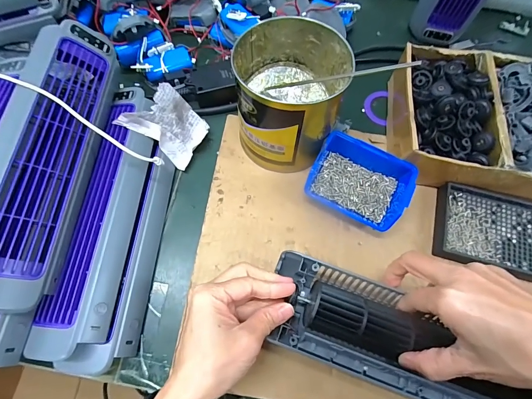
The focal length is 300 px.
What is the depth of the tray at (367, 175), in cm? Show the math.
Edge pixels: (315, 160), (409, 204)
Physical size ≈ 12.4 cm
Size in pixels = √((409 − 315)² + (204 − 160)²) = 104 px
Depth = focal length × physical size / size in pixels = 300 × 12.4 / 104 = 35.8 cm
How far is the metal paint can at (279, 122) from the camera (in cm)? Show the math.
Edge pixels: (292, 16), (292, 172)
Physical size ≈ 18.4 cm
Size in pixels = 172 − 16 = 156 px
Depth = focal length × physical size / size in pixels = 300 × 18.4 / 156 = 35.4 cm
